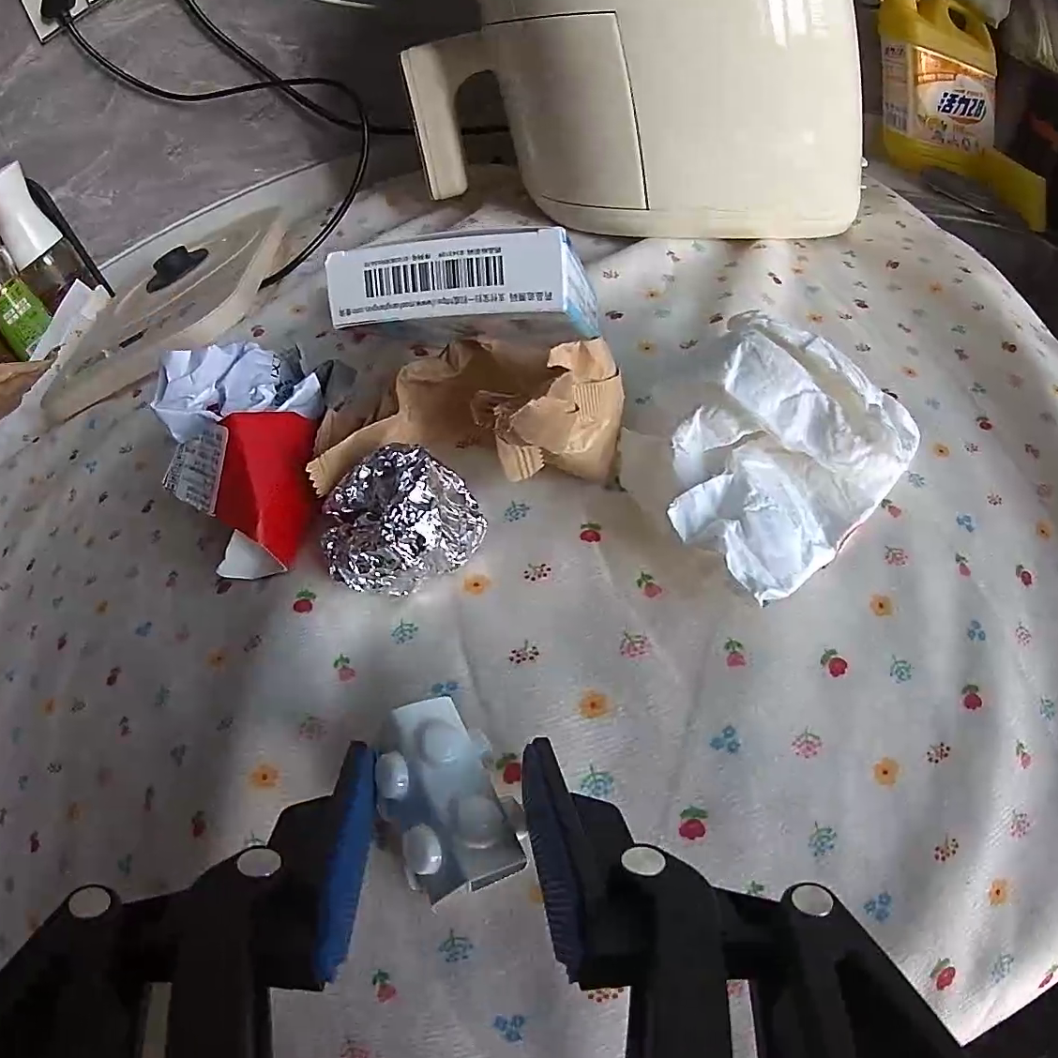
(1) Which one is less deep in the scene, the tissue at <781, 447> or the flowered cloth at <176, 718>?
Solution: It looks like the tissue is nearer.
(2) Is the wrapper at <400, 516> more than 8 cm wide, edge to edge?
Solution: no
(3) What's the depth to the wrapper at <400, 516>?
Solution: 143 mm.
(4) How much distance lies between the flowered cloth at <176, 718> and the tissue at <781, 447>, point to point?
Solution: Just about 204 mm.
